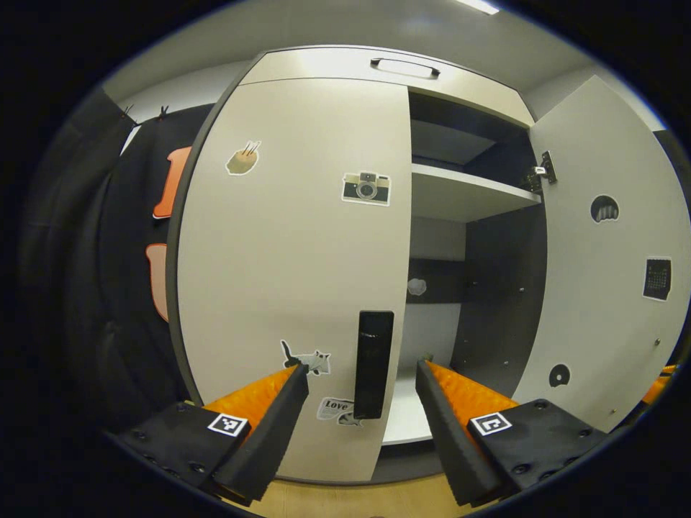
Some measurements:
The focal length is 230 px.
Estimate the distance from the camera to the point at column 438, row 392. Answer in inches.
Answer: Along the camera's viewing axis, the point at column 438, row 392 is 3.8 in out.
What's the depth to the point at column 380, row 273 in inches?
Answer: From where the picture was taken, the point at column 380, row 273 is about 9.0 in away.
Length of the straight line joining the point at column 380, row 273 and the point at column 256, row 316 in inches?
Answer: In the real scene, the point at column 380, row 273 and the point at column 256, row 316 are separated by 5.5 in, point to point.
How far back from the lens is the point at column 481, row 222 in inches?
Answer: Measured from the camera, the point at column 481, row 222 is 18.1 in away.
depth of the point at column 188, row 334
Answer in inches.
Answer: The photo places the point at column 188, row 334 at a depth of 8.5 in.
How much distance separates the camera from the point at column 489, row 159 in inches?
Answer: The range from the camera to the point at column 489, row 159 is 16.0 in.
How far into the scene is the point at column 256, row 316, counting from the camera in inches?
Answer: Along the camera's viewing axis, the point at column 256, row 316 is 8.7 in out.
what is distance of the point at column 268, row 322 to the camera
Answer in inches.
Answer: The point at column 268, row 322 sits 8.7 in from the camera.
